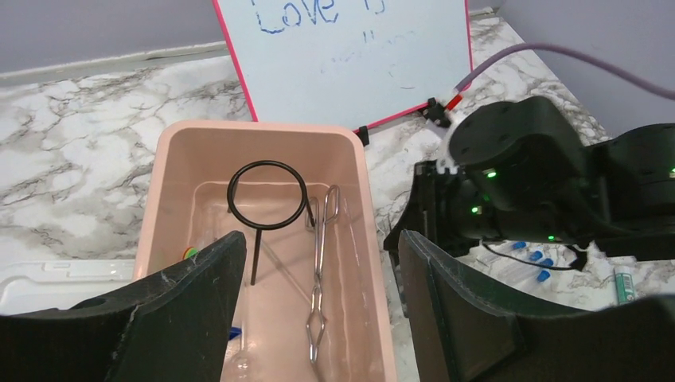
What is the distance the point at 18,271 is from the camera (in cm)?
38.2

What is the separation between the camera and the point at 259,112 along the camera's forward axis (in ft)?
1.56

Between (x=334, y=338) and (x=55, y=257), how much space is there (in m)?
0.35

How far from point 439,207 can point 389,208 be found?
7.81 inches

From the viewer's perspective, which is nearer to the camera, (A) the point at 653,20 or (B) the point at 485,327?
(B) the point at 485,327

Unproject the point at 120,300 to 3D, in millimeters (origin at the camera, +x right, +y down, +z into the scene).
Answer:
(-48, 23, 75)

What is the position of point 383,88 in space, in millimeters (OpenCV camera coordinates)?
(69, -172, 557)

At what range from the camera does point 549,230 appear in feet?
0.83

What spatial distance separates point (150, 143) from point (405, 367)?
46.7cm

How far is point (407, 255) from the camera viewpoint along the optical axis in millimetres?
131

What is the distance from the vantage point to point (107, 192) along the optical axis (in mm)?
457

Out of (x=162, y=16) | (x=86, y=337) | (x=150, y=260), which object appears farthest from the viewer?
(x=162, y=16)

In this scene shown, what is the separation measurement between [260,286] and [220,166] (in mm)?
157

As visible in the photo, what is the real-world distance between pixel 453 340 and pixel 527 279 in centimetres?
50.3

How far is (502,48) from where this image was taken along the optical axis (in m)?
0.79

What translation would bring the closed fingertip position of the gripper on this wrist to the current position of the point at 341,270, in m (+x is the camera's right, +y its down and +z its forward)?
(0.009, 0.074, 0.273)

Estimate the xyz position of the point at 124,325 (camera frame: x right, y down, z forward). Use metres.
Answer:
(-0.040, 0.024, 0.063)

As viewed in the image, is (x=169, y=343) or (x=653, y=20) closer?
(x=169, y=343)

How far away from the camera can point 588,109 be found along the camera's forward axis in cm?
76.0

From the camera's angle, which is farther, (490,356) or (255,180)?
(255,180)

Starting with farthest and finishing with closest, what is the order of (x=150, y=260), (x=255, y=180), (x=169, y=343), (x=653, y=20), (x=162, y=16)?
(x=653, y=20)
(x=162, y=16)
(x=255, y=180)
(x=150, y=260)
(x=169, y=343)

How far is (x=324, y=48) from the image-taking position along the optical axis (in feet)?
1.62

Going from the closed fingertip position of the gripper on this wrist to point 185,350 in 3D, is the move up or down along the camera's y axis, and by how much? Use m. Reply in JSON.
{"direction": "down", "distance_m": 0.021}

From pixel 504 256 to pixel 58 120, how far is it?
689 millimetres

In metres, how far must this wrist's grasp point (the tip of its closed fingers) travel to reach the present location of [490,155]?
0.13

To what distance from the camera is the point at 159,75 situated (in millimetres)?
567

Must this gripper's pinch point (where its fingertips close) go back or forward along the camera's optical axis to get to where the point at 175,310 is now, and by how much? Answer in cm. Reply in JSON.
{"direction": "back", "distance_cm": 6.7}
